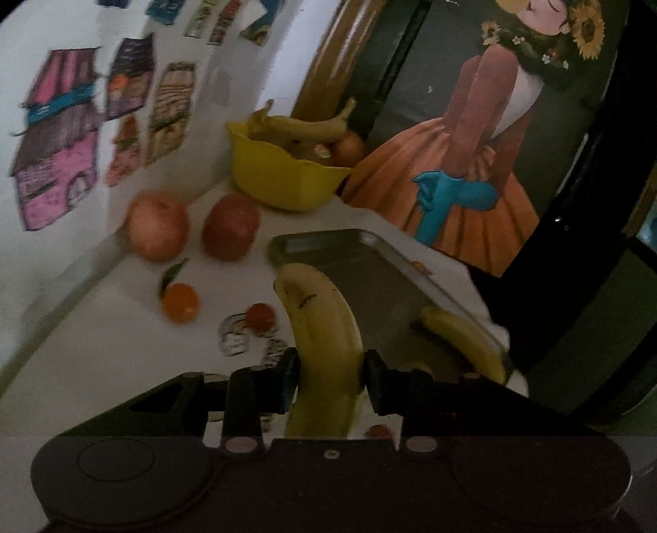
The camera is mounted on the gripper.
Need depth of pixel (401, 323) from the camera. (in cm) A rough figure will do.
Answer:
Pixel (401, 323) is at a depth of 34 cm.
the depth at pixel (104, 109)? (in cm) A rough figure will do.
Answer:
From the viewpoint of this photo, pixel (104, 109) is 14 cm away.
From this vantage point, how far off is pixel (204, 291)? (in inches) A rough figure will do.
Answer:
The camera is separated from pixel (204, 291) by 10 in.
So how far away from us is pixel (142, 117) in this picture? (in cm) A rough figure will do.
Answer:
Pixel (142, 117) lies at roughly 19 cm from the camera.
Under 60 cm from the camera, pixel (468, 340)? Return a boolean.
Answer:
true
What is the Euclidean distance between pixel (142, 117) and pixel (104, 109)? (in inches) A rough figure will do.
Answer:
As the crow flies, pixel (142, 117) to pixel (104, 109) is 2 in.
